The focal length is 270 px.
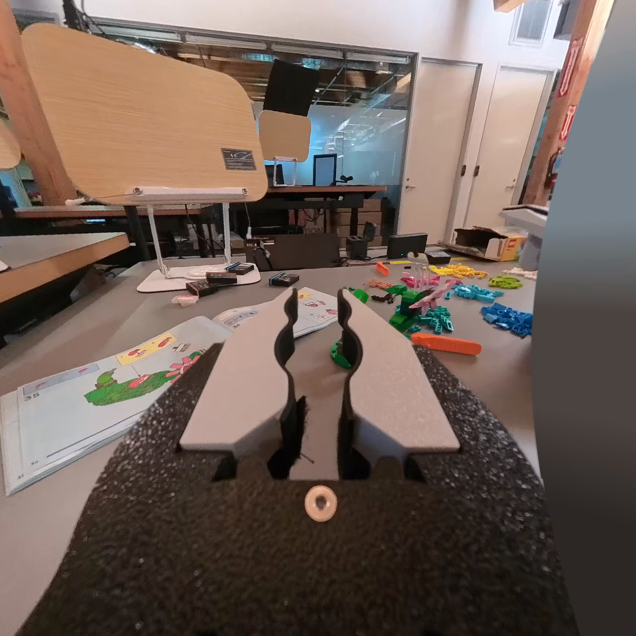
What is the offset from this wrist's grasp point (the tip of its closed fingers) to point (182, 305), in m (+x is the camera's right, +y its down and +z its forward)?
(-0.216, -0.004, 0.272)

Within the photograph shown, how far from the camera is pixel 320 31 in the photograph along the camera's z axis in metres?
3.083

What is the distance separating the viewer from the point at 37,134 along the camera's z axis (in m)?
1.951

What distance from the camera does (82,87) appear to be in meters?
0.389

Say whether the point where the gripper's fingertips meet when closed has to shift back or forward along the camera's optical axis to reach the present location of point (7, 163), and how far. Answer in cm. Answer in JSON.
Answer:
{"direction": "forward", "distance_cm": 20.0}

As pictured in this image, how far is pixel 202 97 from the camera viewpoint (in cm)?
49.8

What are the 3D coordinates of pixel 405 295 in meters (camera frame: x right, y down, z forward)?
(0.114, -0.029, 0.346)

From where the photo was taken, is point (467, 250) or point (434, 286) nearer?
point (434, 286)

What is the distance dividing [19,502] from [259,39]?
14.205ft

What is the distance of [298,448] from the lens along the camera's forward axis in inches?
7.48

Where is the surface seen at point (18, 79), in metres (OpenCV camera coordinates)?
(-2.049, -1.630, 1.823)

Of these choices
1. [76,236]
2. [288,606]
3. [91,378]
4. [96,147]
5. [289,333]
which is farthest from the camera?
[76,236]

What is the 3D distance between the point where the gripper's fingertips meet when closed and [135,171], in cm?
46.8

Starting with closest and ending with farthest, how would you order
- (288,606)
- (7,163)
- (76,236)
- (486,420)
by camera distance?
(288,606) < (486,420) < (7,163) < (76,236)

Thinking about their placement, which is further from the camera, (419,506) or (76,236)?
(76,236)

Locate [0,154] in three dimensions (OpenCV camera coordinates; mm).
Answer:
(-414, -213, 348)

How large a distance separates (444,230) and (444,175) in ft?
2.814

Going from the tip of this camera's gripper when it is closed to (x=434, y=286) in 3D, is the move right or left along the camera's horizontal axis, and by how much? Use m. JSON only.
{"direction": "right", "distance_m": 0.226}

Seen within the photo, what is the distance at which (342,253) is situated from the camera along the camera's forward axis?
77.8 cm

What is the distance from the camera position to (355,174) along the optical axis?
389.7 centimetres

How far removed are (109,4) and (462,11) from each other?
156.19 inches

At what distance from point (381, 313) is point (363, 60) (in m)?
4.396

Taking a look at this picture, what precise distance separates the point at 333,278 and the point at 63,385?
0.435 metres

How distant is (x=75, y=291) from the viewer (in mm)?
508

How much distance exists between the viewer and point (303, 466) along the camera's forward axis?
17.7cm

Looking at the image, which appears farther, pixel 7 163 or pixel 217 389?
pixel 7 163

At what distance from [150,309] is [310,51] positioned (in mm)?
4254
